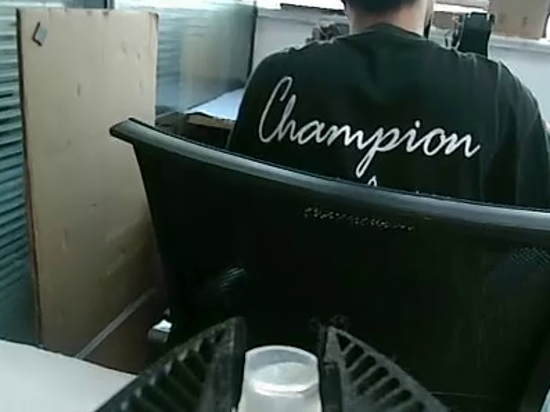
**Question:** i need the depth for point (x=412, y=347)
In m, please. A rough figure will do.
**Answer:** about 0.63 meters

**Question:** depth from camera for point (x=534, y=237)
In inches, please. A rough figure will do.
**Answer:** about 21 inches

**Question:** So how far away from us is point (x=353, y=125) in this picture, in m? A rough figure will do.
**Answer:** about 0.79 meters

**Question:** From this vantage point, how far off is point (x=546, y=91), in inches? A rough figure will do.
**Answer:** about 80 inches

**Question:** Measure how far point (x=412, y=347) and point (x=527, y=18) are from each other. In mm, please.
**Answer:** about 1704 millimeters

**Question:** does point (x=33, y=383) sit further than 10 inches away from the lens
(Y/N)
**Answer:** Y

